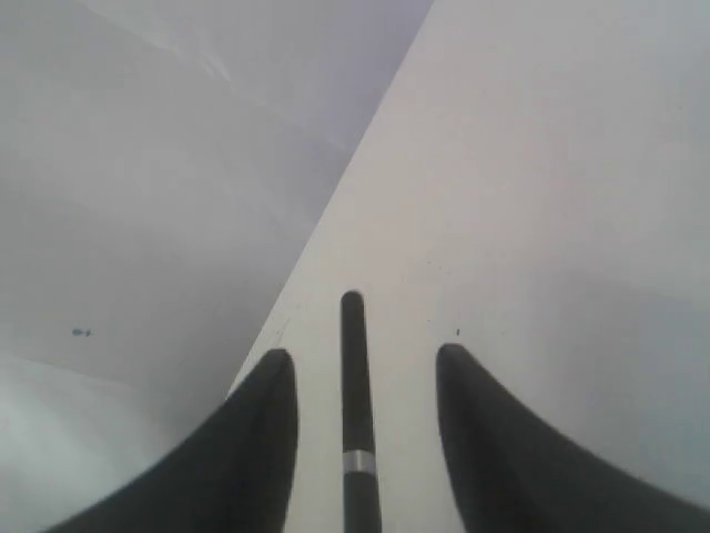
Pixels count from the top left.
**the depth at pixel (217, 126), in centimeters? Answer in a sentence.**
The range from the camera to pixel (217, 126) is 41.9 centimeters.

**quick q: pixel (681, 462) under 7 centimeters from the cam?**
Nope

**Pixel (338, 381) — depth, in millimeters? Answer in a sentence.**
Pixel (338, 381) is at a depth of 261 millimeters.

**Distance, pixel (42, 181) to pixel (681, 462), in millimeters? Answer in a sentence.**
The direct distance between pixel (42, 181) and pixel (681, 462) works out to 399 millimeters.

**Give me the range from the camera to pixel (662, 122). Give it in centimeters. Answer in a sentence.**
From the lens, pixel (662, 122) is about 16.8 centimeters away.

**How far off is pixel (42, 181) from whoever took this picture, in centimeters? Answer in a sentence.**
Pixel (42, 181) is at a depth of 38.2 centimeters.

